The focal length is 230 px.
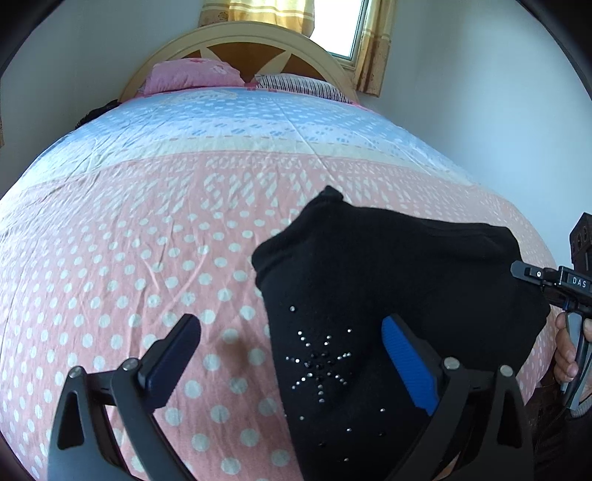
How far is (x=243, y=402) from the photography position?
9.6cm

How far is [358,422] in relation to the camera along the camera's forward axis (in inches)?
3.22

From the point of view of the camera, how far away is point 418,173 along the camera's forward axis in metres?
0.404

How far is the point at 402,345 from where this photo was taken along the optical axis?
85 millimetres

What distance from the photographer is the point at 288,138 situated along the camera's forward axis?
1.277ft

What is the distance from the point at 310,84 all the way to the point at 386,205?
55.01 inches

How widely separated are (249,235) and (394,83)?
2.248 metres

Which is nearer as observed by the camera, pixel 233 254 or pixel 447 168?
pixel 233 254

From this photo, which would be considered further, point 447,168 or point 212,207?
point 447,168

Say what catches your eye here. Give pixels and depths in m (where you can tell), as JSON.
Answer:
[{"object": "black pants", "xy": [389, 266]}, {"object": "bedspread", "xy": [147, 229], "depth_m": 0.173}, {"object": "window", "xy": [339, 27]}]

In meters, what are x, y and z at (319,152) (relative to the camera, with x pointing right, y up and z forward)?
(0.052, 0.171, 0.360)

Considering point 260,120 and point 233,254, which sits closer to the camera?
point 233,254

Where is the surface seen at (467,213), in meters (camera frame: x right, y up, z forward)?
(0.308, 0.068, 0.299)

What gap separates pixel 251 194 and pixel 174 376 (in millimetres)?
196

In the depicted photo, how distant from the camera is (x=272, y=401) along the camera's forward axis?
0.099 m

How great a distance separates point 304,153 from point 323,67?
1.627 metres

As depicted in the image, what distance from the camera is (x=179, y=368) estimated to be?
80 millimetres

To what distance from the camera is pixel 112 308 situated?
0.114m
